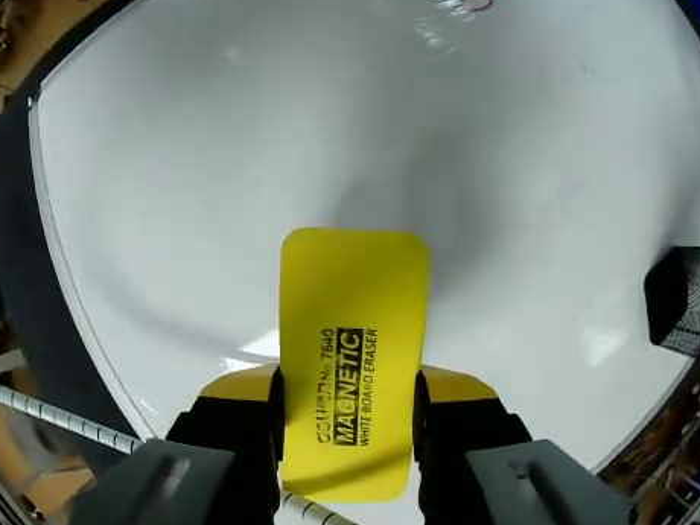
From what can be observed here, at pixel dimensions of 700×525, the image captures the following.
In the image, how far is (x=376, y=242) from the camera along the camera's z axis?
9.6 cm

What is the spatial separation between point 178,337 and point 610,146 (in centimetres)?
33.6

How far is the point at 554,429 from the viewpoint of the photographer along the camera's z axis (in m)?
0.187

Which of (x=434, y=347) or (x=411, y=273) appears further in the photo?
(x=434, y=347)

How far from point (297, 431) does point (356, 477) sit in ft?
0.090

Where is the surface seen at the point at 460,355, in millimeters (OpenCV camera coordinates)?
(66, 57, 181)

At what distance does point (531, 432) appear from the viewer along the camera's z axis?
186mm

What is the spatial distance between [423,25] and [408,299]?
0.610 ft

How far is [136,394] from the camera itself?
7.01 inches

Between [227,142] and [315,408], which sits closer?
[315,408]

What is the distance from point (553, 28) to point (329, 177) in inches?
8.86

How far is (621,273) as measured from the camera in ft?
0.593

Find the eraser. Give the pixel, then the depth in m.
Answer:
(355,347), 0.093 m

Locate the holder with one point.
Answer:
(699, 292)

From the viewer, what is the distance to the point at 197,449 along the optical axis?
55 mm

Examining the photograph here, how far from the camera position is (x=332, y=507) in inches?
7.27

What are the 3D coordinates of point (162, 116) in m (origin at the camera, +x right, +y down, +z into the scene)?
(-0.124, -0.093, 0.168)

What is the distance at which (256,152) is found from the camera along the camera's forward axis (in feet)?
0.562
